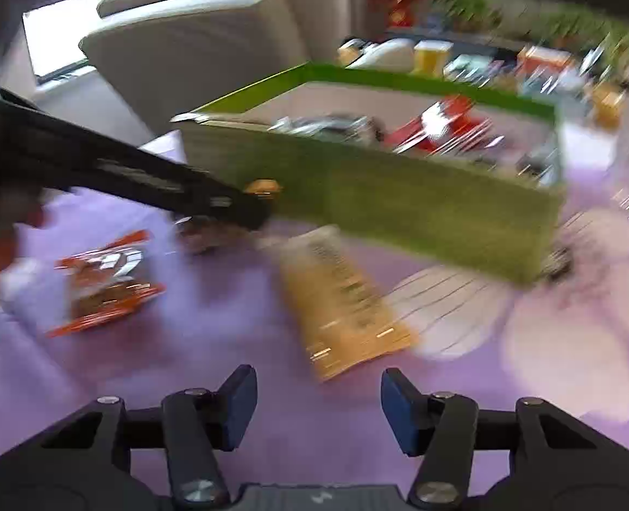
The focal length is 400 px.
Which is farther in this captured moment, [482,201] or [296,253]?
[296,253]

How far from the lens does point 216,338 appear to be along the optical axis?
0.669 ft

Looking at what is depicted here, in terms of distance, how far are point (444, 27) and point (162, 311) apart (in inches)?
99.53

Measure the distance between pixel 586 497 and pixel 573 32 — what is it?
259.2 centimetres

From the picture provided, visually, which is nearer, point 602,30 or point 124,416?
point 124,416

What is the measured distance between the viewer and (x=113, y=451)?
0.064 metres

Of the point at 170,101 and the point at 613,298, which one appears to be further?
the point at 170,101

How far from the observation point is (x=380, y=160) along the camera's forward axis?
0.756ft

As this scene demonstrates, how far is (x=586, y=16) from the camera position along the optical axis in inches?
65.02

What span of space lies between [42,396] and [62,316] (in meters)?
0.062

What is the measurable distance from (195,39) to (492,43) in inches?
78.79

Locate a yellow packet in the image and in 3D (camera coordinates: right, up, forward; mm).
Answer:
(347, 313), at (17, -29, 205)

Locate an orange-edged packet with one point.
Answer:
(108,285)

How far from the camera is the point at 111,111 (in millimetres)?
1230

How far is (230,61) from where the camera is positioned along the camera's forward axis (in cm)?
68.0

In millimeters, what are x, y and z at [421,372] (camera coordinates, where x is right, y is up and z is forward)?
(51, -55, 182)

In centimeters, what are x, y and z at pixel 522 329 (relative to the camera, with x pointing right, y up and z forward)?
(11.4, -3.9, 19.7)

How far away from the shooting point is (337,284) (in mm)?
223

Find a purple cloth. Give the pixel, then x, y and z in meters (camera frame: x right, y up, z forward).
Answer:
(217, 307), at (-0.055, -0.029, 0.223)

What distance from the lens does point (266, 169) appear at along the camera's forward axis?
10.98 inches
